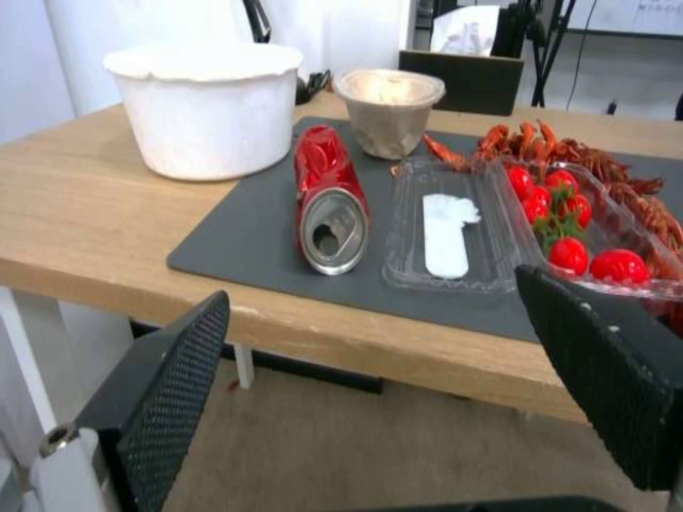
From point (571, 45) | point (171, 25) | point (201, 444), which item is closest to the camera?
point (171, 25)

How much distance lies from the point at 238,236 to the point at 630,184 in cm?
42.9

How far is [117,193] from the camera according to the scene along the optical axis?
38.3 centimetres

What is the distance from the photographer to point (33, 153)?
1.504 ft

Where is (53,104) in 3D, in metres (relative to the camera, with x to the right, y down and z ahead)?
(-0.720, -0.288, 0.866)

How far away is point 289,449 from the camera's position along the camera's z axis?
1.02 meters

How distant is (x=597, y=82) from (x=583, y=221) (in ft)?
8.52

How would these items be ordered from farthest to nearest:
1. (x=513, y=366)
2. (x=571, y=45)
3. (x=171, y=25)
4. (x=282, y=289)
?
(x=571, y=45)
(x=171, y=25)
(x=282, y=289)
(x=513, y=366)

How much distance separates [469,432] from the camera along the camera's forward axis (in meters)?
1.08

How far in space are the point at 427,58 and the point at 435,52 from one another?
0.06m

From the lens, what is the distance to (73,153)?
0.46 m

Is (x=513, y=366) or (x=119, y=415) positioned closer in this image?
(x=119, y=415)

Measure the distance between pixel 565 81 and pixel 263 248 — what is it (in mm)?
2705

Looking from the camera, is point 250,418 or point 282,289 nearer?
point 282,289

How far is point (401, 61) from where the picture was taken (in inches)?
26.01

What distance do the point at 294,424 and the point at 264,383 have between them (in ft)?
0.57

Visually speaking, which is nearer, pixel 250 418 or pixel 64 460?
pixel 64 460

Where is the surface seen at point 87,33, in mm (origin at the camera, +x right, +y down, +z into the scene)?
(-648, -433, 884)

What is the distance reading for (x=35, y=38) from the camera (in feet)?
2.65

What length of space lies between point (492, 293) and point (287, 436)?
0.93 meters

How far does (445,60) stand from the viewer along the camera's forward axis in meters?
0.65

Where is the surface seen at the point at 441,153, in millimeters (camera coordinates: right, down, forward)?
(131, -100, 444)

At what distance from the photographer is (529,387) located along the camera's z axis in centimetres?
21.2
